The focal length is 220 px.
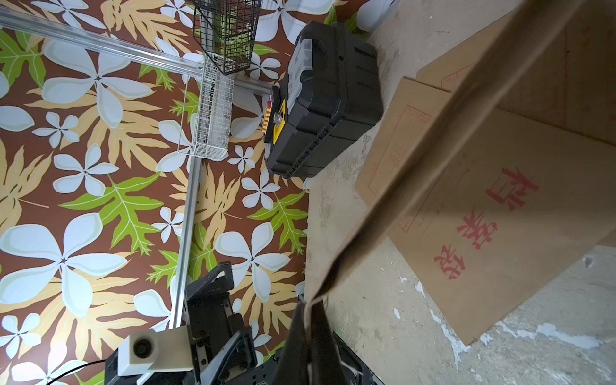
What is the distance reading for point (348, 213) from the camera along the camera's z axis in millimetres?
555

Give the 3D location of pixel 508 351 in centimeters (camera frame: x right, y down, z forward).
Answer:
(21.9, 16.2, 23.4)

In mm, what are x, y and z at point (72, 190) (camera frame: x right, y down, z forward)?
(-654, -3, 602)

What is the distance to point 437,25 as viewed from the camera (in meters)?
0.356

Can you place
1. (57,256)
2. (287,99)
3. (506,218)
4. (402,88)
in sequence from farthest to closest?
(57,256) > (287,99) > (402,88) > (506,218)

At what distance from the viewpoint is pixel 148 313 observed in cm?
64.0

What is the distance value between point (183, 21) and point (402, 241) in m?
0.736

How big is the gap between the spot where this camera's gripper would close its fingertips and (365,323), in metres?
0.438

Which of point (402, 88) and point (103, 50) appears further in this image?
point (103, 50)

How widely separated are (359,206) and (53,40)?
3.174ft

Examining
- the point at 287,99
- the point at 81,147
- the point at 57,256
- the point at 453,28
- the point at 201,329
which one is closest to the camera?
the point at 201,329

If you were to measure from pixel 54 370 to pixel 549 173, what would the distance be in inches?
41.33

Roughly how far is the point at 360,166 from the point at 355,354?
1.302 ft

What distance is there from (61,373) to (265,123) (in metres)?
0.817

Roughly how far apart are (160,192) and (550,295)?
2.782 feet

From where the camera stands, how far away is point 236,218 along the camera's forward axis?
768 mm

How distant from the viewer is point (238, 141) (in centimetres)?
79.7

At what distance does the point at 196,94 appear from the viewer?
755 mm

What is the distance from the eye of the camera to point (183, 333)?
0.282 metres

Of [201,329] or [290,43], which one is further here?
[290,43]

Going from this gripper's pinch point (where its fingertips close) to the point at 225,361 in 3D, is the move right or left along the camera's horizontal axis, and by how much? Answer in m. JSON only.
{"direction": "left", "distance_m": 0.091}

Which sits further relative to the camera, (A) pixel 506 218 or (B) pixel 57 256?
(B) pixel 57 256

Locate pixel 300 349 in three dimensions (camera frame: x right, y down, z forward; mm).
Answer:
(-2, 47, 69)

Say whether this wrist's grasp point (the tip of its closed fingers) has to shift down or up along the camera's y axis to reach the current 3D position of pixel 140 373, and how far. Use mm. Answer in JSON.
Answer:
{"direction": "down", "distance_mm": 129}

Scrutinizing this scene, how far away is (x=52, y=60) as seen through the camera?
24.25 inches

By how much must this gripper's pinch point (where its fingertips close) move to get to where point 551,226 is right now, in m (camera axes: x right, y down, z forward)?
(0.234, -0.020, 0.112)

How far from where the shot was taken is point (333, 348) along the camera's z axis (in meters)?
0.068
